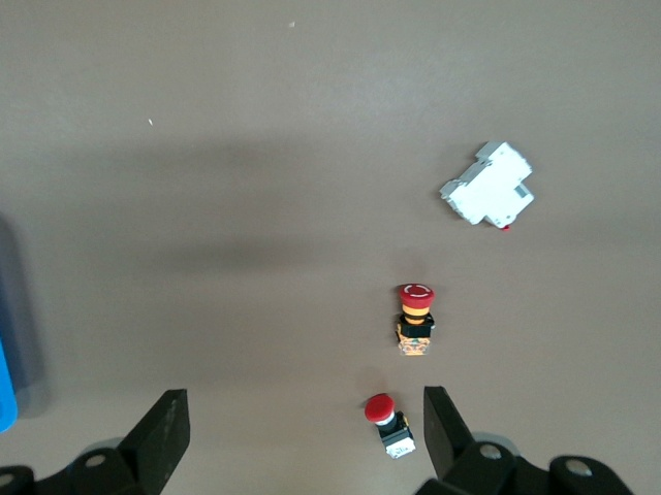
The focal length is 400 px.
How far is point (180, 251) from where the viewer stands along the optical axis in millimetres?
436

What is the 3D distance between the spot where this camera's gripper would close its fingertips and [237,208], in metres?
0.296

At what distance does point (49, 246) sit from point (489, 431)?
0.582 meters

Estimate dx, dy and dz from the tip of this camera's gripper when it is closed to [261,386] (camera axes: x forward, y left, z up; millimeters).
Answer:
(330, 77, -110)

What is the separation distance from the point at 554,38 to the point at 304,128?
0.261 meters

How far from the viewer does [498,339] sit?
489mm

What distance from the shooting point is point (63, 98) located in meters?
0.385

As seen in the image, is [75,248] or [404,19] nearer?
[404,19]

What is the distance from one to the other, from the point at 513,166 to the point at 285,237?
0.801 ft

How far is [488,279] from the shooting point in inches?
18.26

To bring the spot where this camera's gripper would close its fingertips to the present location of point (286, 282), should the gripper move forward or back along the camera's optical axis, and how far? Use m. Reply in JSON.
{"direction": "forward", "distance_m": 0.289}

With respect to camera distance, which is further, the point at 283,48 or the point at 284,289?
the point at 284,289

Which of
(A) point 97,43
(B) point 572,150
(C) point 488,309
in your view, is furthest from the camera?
(C) point 488,309

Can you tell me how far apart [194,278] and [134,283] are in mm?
67

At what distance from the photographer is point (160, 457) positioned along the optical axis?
0.124m

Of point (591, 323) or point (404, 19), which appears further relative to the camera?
point (591, 323)

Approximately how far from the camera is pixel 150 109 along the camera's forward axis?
1.286 ft

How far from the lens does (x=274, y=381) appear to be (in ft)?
1.616

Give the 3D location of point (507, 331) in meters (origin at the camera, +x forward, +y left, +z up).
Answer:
(0.486, -0.214, -0.101)

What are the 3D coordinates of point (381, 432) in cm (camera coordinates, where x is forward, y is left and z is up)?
(49.3, -6.0, -22.8)

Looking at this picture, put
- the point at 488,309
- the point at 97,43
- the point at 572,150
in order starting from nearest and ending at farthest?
1. the point at 97,43
2. the point at 572,150
3. the point at 488,309

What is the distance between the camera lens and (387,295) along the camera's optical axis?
46.4 centimetres

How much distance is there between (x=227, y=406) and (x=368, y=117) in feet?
1.265

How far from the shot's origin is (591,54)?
1.293ft

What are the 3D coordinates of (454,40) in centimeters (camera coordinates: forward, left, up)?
(38.5, -11.9, 20.3)

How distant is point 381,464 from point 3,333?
0.495 metres

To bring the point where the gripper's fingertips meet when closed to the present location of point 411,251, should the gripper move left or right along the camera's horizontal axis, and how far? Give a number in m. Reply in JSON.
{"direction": "right", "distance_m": 0.099}
